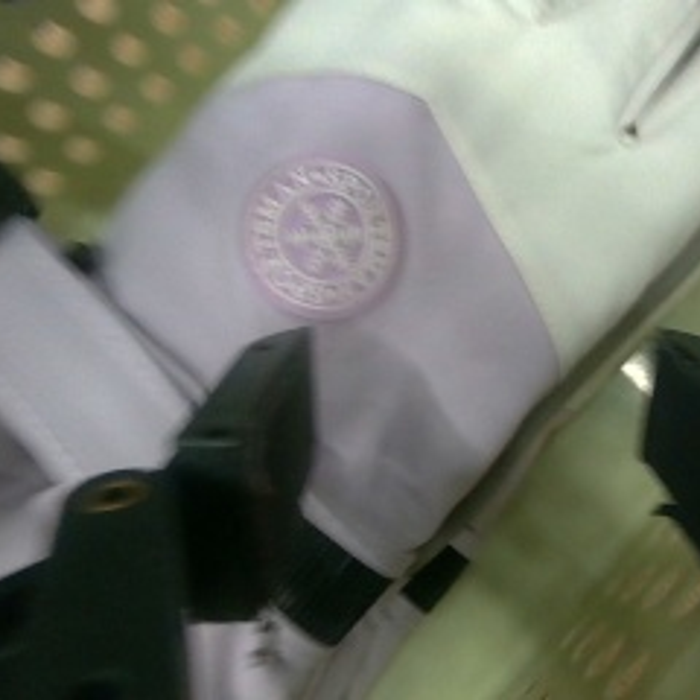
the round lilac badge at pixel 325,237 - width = 0.9 inches
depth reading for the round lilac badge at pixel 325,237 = 4.0 inches
